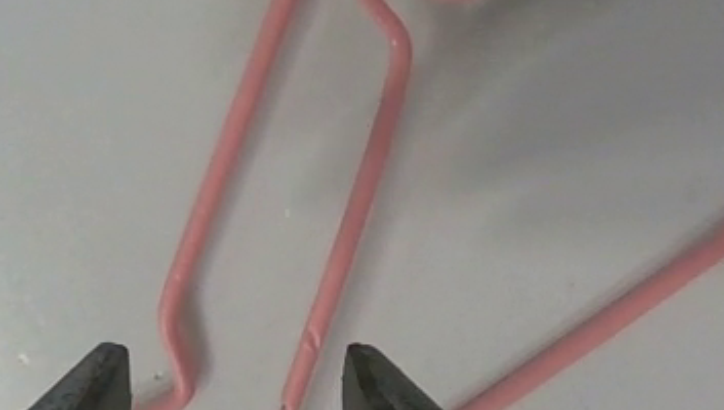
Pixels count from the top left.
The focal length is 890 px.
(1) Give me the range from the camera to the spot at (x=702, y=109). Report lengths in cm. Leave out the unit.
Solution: 16.6
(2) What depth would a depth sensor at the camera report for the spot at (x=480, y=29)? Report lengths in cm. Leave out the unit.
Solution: 16.3
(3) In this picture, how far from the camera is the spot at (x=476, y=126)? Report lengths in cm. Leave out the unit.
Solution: 16.8
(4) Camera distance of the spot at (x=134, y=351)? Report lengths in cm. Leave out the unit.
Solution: 18.6
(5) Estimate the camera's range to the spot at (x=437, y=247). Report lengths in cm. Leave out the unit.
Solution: 17.6
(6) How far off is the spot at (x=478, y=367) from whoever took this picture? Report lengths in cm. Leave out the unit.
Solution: 18.3
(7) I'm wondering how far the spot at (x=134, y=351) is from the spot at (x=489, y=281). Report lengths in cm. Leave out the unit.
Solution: 7.6
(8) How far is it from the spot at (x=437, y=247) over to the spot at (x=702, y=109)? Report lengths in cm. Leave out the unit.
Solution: 5.2
